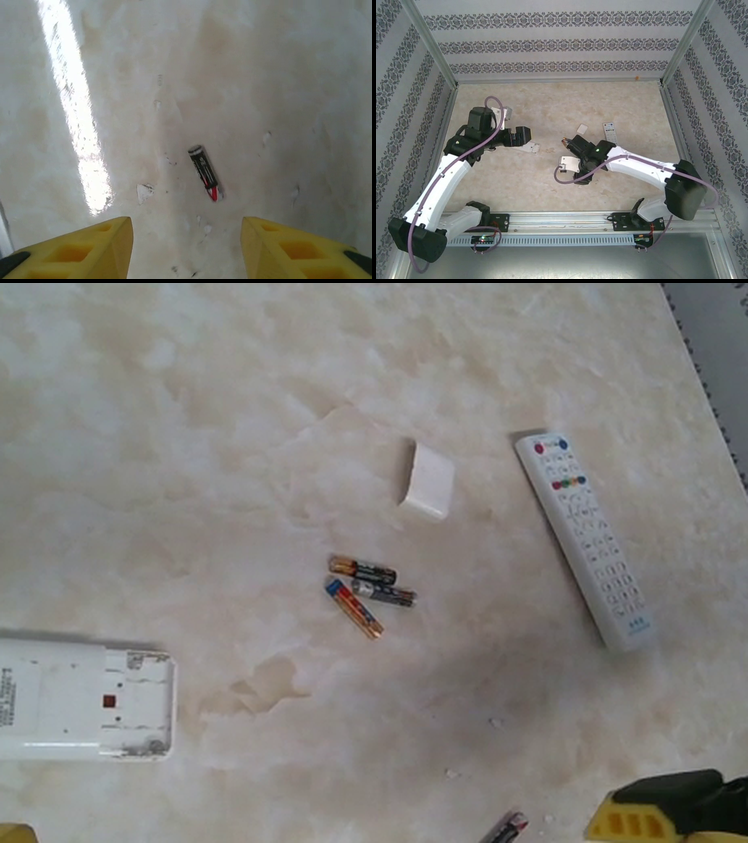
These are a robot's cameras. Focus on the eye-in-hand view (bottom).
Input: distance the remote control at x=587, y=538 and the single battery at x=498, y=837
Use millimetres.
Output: roughly 237 millimeters
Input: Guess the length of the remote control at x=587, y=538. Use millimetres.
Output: roughly 185 millimeters
